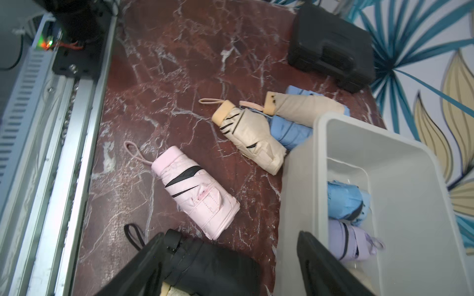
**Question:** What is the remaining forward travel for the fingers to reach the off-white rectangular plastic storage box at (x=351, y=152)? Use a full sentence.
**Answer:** The gripper's remaining advance to be level with the off-white rectangular plastic storage box at (x=351, y=152) is 21.0 cm.

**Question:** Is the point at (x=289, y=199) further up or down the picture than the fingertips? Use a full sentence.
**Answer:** In the picture, the point at (x=289, y=199) appears further up.

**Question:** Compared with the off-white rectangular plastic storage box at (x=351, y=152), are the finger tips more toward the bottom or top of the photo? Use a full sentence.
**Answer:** The finger tips are closer to the bottom edge than the off-white rectangular plastic storage box at (x=351, y=152).

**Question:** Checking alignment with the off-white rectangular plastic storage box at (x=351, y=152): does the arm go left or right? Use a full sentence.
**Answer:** The off-white rectangular plastic storage box at (x=351, y=152) is positioned to the gripper's right.

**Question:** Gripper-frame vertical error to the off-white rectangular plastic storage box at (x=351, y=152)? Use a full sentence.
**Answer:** The TCP, moving up or down in the end effector's frame to center on the off-white rectangular plastic storage box at (x=351, y=152), needs to go 6.0 cm down.

